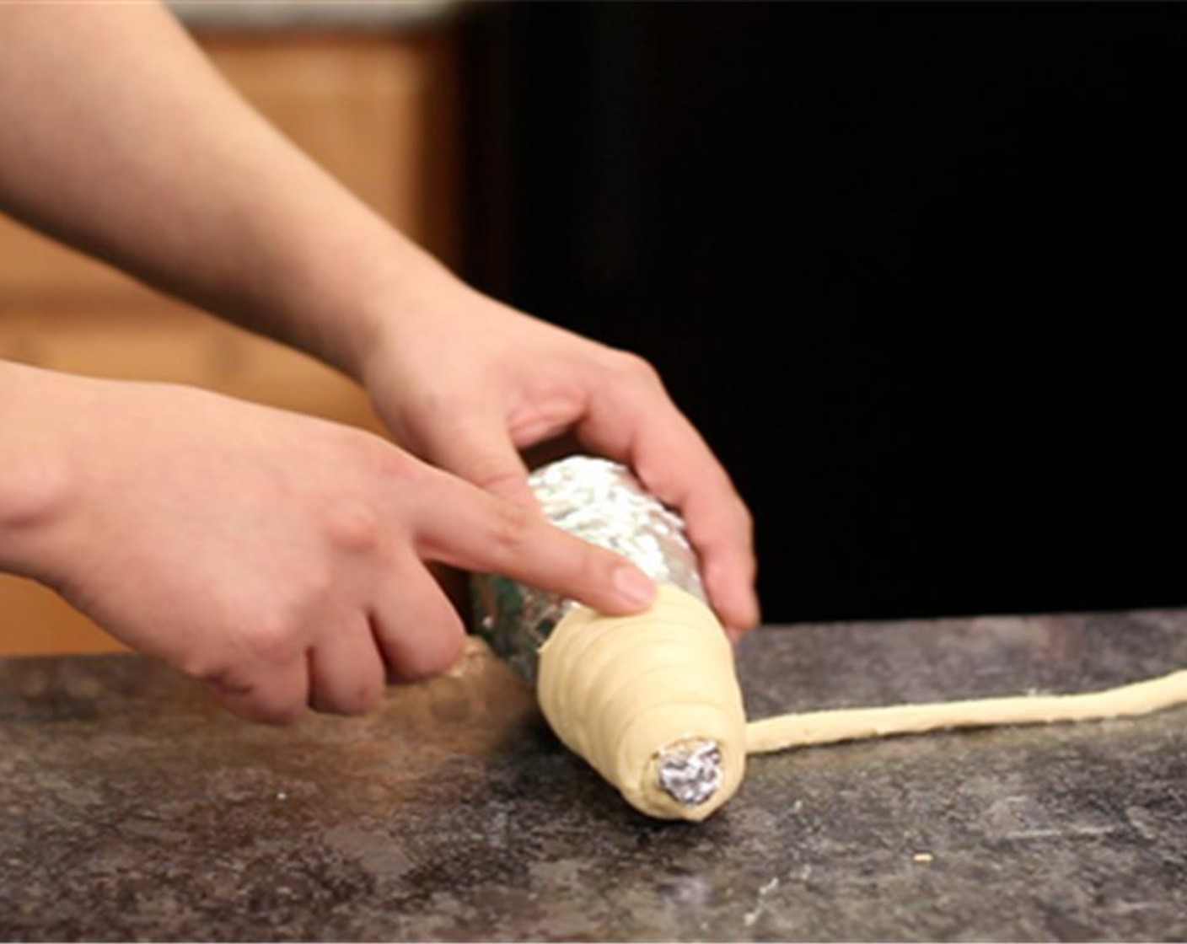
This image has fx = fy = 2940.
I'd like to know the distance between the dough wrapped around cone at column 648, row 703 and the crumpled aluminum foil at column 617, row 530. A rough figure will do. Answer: That's roughly 10 centimeters.
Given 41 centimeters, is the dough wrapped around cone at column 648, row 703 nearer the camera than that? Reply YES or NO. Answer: NO
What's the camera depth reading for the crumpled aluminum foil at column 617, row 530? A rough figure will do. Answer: Looks like 101 centimeters.
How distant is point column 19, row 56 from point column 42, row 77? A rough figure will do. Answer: My estimate is 1 centimeter.
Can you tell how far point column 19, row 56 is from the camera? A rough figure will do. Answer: Its depth is about 110 centimeters.
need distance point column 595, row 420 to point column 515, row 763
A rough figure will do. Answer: 15 centimeters or so.
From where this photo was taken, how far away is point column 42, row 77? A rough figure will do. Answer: Roughly 110 centimeters from the viewpoint.
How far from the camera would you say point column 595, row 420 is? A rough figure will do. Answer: Point column 595, row 420 sits about 107 centimeters away.
